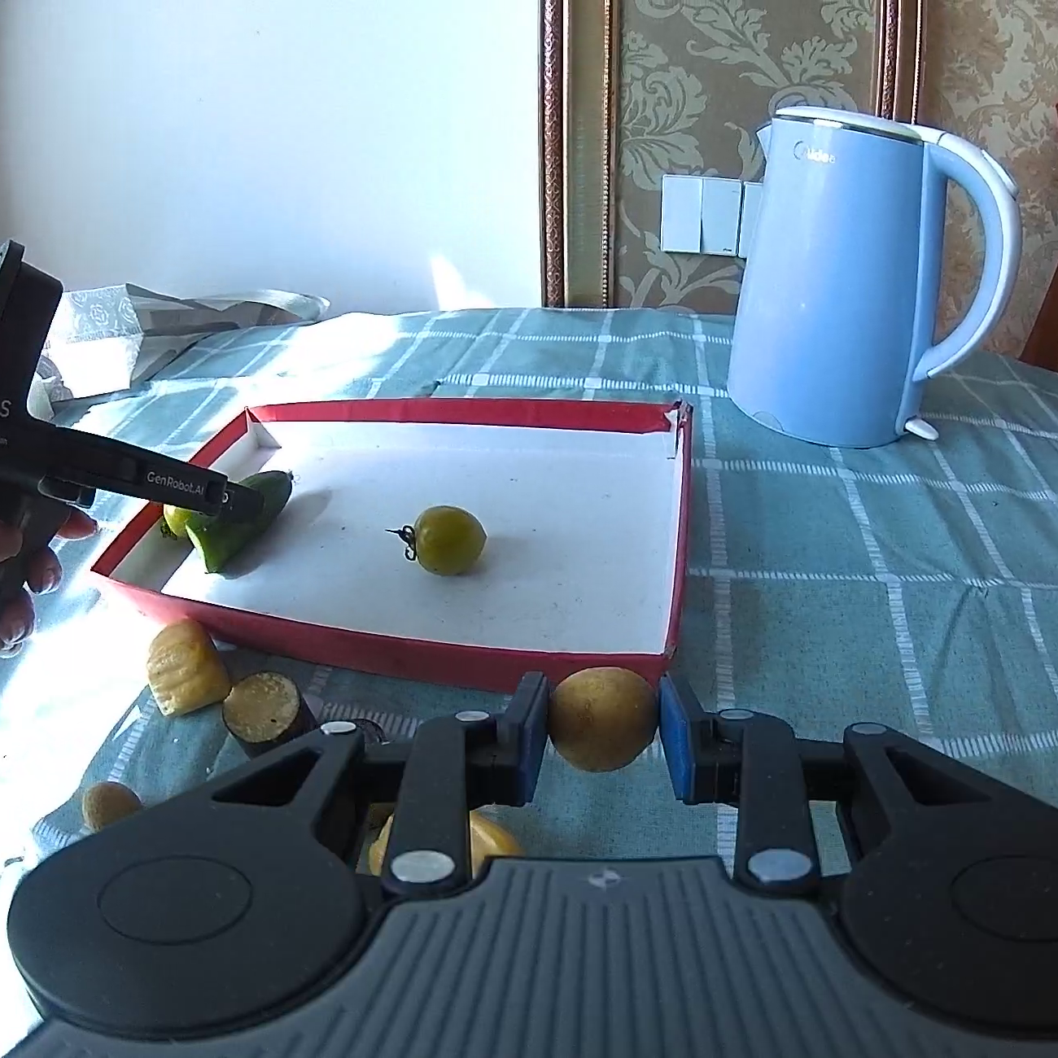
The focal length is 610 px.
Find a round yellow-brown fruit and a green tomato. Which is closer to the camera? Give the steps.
Round yellow-brown fruit: at (603, 717), depth ≈ 12.3 cm
Green tomato: at (449, 539), depth ≈ 28.1 cm
Compare the depths: 12.3 < 28.1
Closer to the camera: round yellow-brown fruit
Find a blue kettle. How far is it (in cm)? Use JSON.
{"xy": [843, 276], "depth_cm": 34.7}
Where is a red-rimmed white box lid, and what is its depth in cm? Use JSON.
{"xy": [478, 411], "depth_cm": 37.2}
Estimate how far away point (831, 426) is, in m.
0.40
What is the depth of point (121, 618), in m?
0.27
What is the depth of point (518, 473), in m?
0.36
